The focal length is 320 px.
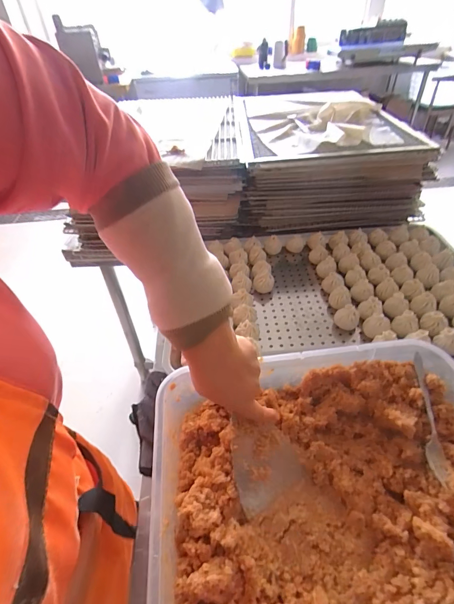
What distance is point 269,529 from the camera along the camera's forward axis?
34.0 centimetres

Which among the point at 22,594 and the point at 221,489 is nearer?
the point at 22,594

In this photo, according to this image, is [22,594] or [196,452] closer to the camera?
[22,594]

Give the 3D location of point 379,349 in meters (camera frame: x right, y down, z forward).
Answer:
(0.210, 0.066, 0.439)

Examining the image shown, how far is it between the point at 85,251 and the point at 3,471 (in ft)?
2.44

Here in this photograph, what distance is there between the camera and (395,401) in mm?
414

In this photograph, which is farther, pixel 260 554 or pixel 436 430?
pixel 436 430

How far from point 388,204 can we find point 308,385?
53.8cm

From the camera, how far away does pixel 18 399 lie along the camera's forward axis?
0.569ft

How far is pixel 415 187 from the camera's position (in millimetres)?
715

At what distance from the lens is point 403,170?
2.248 ft

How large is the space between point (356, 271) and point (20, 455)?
0.60 m

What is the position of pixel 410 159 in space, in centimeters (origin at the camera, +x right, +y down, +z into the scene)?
(38.1, -29.7, 66.4)

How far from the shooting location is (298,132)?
0.78 m

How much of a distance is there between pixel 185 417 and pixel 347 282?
40.1 centimetres

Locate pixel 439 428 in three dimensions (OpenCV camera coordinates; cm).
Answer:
(26.0, 15.5, 39.1)

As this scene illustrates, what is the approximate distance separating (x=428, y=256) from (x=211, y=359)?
0.55 m

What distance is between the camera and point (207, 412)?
0.43m

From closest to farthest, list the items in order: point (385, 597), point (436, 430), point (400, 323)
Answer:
point (385, 597) → point (436, 430) → point (400, 323)

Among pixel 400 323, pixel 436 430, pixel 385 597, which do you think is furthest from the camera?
pixel 400 323

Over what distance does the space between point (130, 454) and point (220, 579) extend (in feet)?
3.78

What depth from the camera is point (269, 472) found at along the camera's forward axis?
360 millimetres

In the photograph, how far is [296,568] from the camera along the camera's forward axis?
32.4 centimetres
